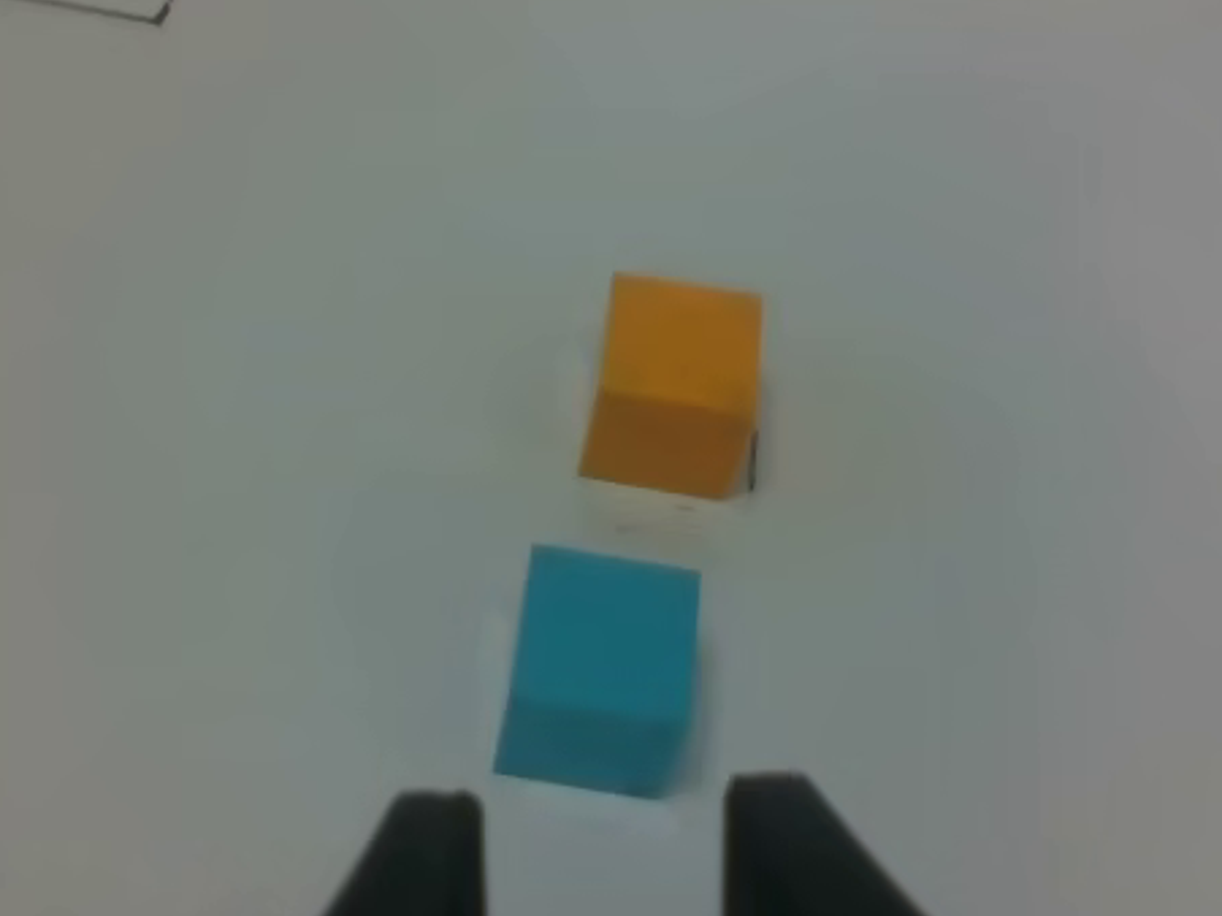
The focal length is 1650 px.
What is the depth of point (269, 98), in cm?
50.5
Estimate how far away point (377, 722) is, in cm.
38.5
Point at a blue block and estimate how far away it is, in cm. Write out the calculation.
Pixel: (602, 678)
Edges: (584, 788), (624, 558)
Apparent span = √((624 − 584)² + (788 − 558)²) = 233 px
Physical span ≈ 5.3 cm
Depth = focal length × physical span ÷ apparent span = 1650 × 5.3 ÷ 233 = 37.5 cm
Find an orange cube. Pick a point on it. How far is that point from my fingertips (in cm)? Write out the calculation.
Where the fingertips would meet: pixel (568, 863), depth ≈ 12.0 cm
Orange cube: pixel (676, 402), depth ≈ 40.7 cm
Ahead = object depth − fingertip depth = 40.7 − 12.0 = 28.7 cm
Right of the fingertips ≈ 3.3 cm
Down from the fingertips ≈ -4.2 cm
Total distance = √(ahead² + right² + down²) = √(28.7² + 3.3² + (-4.2)²) = 29.2 cm
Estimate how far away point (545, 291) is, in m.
0.47
